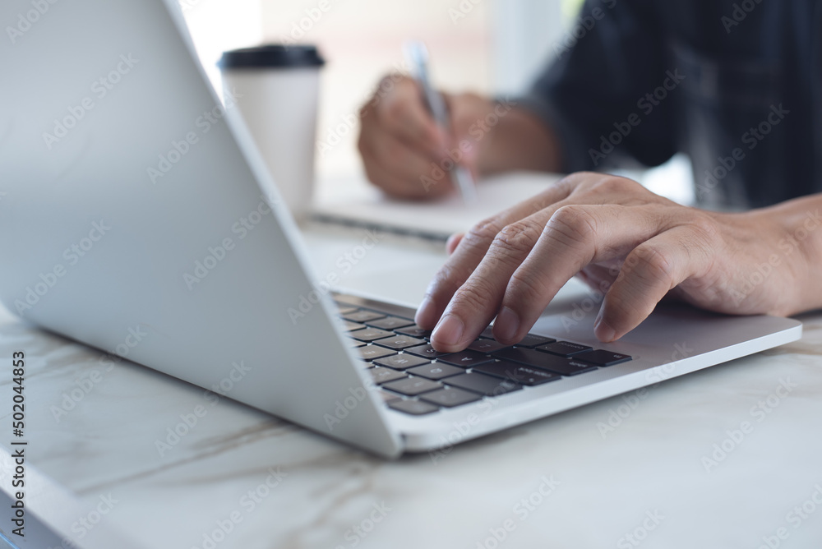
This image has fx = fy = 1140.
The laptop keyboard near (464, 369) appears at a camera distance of 54 cm.
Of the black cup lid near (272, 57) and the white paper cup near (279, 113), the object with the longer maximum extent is the white paper cup.
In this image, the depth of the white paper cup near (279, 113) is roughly 89 cm.
